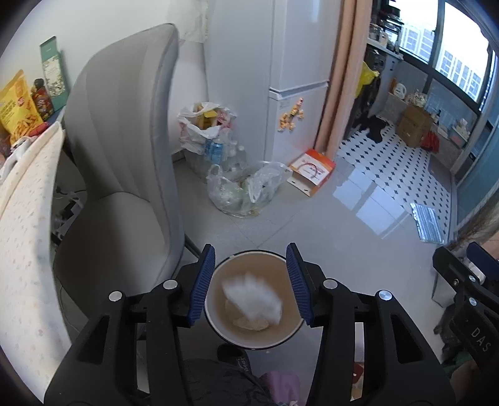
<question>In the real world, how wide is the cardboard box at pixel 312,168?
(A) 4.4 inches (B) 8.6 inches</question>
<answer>(B)</answer>
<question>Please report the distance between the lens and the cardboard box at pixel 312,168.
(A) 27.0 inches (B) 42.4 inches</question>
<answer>(B)</answer>
